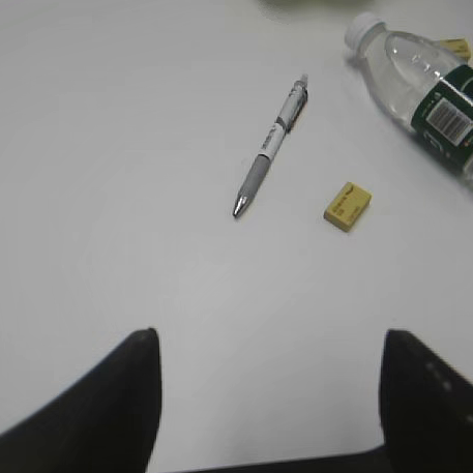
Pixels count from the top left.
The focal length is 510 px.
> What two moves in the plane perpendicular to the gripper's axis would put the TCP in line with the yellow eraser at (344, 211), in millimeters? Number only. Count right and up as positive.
(58, -48)
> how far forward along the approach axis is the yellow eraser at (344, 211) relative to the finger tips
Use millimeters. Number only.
247
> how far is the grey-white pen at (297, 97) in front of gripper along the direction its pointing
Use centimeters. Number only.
32.6
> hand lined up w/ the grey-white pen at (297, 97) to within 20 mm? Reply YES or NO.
NO
